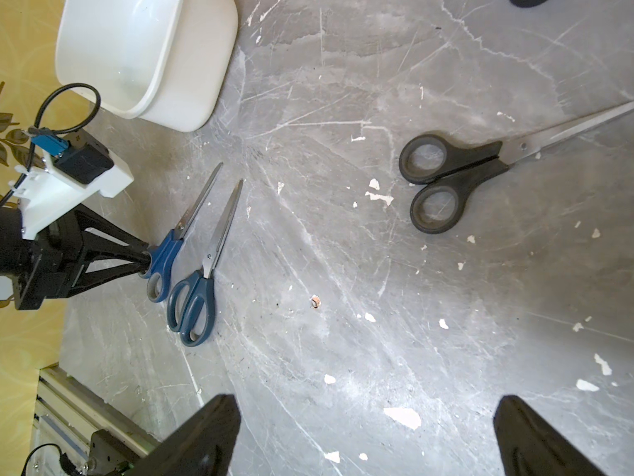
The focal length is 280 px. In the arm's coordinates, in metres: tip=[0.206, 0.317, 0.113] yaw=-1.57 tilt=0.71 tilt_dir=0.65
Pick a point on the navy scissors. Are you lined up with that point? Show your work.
Navy scissors: pixel (165, 253)
Going straight down, the gripper lands at: (432, 343)
Gap right in the image ≈ -0.298 m
Gap up in the image ≈ 0.062 m
Image right, in the arm's axes = (cos(yaw), sin(yaw)) = (cos(-1.57), sin(-1.57)) = (0.001, -1.000)
Image up, in the arm's axes = (-sin(yaw), cos(yaw)) = (1.000, 0.001)
Move = gap right · image right + gap up · image up = -0.298 · (0.001, -1.000) + 0.062 · (1.000, 0.001) = (0.062, 0.298) m
Goal = tip + move = (0.206, 0.317) + (0.062, 0.298) = (0.268, 0.615) m
Distance to move = √(0.062² + 0.298²) = 0.304 m
Lined up (within 0.02 m)? 0.304 ≥ 0.02, so no
